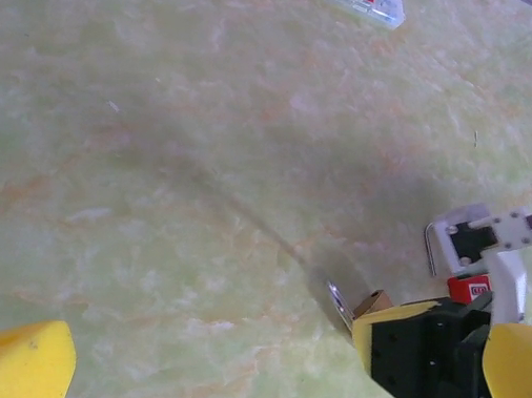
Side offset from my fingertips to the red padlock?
right by 18.5 cm
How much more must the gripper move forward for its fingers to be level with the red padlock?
24.2 cm
